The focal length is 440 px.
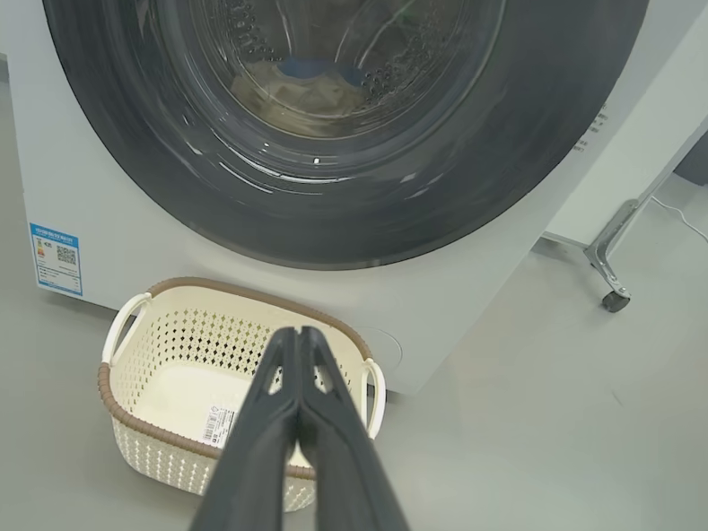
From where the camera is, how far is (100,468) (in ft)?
1.488

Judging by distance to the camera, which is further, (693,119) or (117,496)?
(693,119)

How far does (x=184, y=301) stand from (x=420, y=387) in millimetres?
371

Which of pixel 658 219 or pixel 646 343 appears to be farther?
pixel 658 219

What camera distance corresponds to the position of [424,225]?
450 mm

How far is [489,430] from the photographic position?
2.370ft

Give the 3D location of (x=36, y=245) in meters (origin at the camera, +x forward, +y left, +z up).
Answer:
(0.534, 0.428, 0.027)

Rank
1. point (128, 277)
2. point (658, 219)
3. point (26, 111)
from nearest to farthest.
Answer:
point (26, 111) → point (128, 277) → point (658, 219)

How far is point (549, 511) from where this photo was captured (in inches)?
25.36

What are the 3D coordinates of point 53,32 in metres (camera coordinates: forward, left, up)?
(0.357, 0.268, 0.211)

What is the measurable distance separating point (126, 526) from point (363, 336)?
1.184 feet

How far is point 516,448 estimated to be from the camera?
714mm

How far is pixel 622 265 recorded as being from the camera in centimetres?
150.1

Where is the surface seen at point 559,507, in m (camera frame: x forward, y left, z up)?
(0.657, -0.297, -0.353)

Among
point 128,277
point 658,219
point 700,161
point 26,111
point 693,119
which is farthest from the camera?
point 700,161

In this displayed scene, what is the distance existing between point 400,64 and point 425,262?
0.219 m

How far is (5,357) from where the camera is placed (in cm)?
50.8

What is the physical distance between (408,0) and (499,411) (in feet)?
2.101

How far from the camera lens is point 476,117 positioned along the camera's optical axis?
1.352ft

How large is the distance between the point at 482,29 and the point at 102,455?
1.939 feet

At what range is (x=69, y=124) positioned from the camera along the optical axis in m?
0.435

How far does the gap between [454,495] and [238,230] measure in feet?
1.514

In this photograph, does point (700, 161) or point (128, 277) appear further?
point (700, 161)
